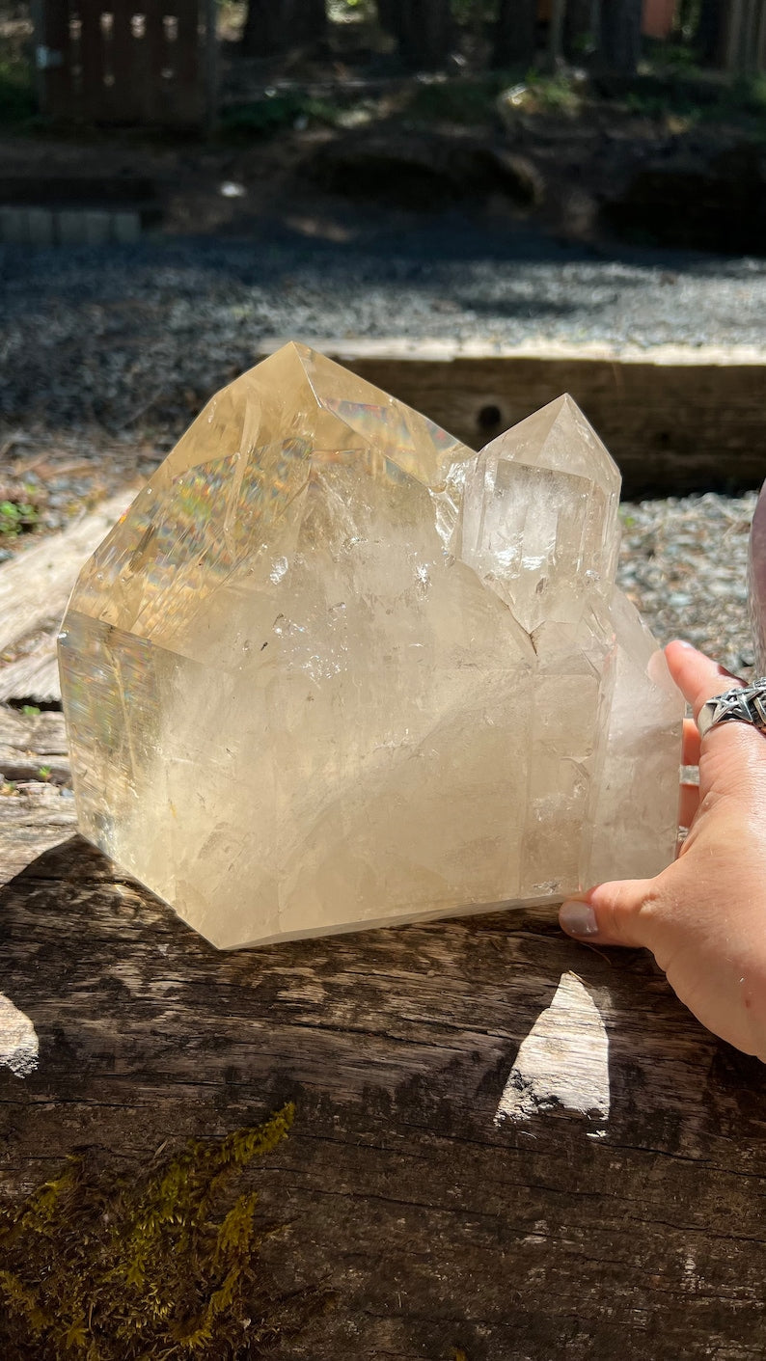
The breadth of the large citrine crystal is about 18.5 cm.
